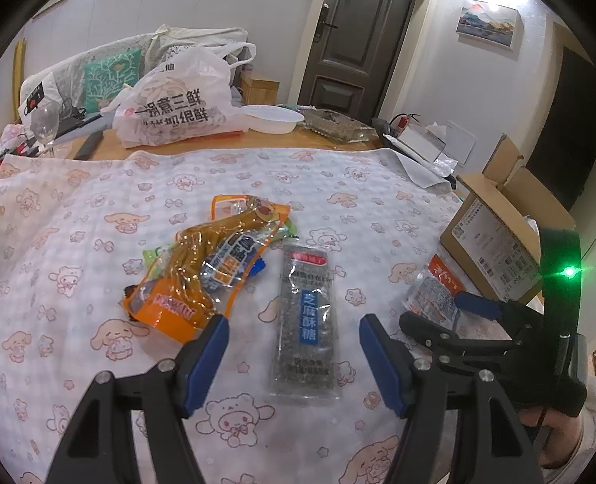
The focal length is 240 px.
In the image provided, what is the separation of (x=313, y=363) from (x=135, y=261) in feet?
0.555

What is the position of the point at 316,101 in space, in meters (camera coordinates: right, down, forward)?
(0.167, -1.261, 1.856)

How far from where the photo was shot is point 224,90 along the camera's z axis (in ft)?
1.123

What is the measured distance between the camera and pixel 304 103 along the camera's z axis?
183.6 cm

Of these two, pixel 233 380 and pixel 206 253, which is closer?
pixel 233 380

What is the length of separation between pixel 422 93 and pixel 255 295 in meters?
2.348

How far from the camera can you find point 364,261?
0.771 feet

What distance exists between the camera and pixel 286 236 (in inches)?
9.19

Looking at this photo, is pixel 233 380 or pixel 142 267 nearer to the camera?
pixel 233 380

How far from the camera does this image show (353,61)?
5.331 ft

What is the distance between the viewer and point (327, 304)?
0.182 m

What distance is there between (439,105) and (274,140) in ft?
6.335

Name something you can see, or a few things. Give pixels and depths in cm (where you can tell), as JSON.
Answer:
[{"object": "grey sesame candy bar", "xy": [304, 323], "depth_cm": 16.1}, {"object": "white plastic bag", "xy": [176, 105], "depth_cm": 28.6}, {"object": "white bowl", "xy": [271, 118]}]

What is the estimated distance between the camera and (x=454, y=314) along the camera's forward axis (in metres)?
0.203

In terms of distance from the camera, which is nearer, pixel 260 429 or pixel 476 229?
pixel 260 429

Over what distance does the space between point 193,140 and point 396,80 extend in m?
2.212

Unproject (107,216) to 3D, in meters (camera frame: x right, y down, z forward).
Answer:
(-0.204, -0.031, 0.192)

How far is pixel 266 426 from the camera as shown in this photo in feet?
0.360
